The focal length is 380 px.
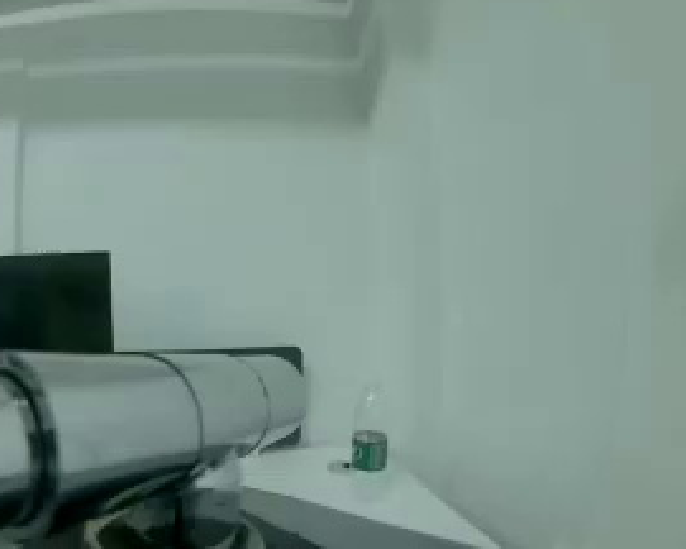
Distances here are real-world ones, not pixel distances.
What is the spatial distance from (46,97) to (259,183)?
558mm

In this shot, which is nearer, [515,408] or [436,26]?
[515,408]

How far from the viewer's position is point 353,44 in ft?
3.25

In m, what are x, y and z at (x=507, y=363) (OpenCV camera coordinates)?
(0.298, 0.151, 0.719)

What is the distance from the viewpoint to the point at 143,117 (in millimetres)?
757

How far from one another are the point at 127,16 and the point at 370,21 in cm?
60.6

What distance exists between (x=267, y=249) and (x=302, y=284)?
0.378 feet

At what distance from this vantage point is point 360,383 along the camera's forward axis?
94.6cm

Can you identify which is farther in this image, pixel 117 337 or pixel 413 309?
pixel 413 309

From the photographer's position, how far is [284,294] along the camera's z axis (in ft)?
2.87

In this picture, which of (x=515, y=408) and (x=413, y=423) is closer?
(x=515, y=408)

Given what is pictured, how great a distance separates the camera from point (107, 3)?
726 mm

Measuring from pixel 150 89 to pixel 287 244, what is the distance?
489 millimetres

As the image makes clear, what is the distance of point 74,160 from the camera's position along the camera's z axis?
0.69 m

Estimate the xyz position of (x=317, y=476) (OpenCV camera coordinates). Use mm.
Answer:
(-27, 397, 729)

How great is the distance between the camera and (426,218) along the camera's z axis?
0.91m

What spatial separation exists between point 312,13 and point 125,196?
701mm

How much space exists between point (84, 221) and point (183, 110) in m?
0.35

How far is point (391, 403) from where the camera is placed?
93.9 cm

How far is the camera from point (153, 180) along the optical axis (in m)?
0.76

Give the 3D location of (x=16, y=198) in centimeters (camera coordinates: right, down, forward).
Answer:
(-69.0, -18.2, 61.8)
